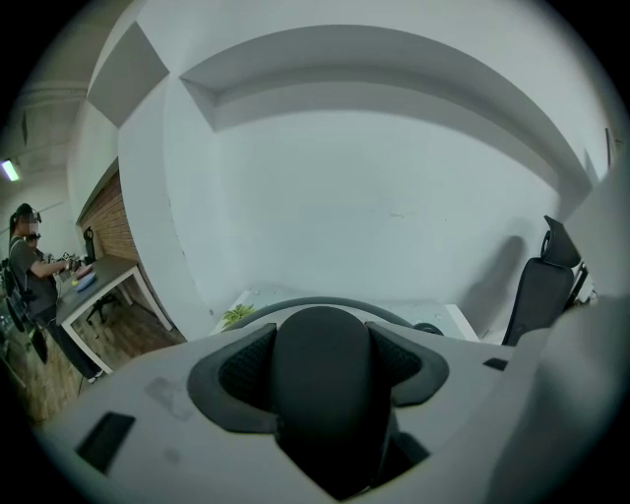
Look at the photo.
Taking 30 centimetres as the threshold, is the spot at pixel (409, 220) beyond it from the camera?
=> Yep
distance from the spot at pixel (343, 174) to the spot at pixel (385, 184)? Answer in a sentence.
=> The spot at pixel (343, 174) and the spot at pixel (385, 184) sit about 11.9 centimetres from each other.
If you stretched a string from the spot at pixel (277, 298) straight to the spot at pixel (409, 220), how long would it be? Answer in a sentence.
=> The spot at pixel (409, 220) lies at a distance from the spot at pixel (277, 298) of about 51.6 centimetres.
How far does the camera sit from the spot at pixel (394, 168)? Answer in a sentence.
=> From where the picture was taken, the spot at pixel (394, 168) is about 34.4 centimetres away.
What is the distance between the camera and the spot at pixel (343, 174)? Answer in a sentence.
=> The camera sees the spot at pixel (343, 174) at a depth of 36.9 centimetres.
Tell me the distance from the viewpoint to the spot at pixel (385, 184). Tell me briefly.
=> The depth of the spot at pixel (385, 184) is 36.6 centimetres.
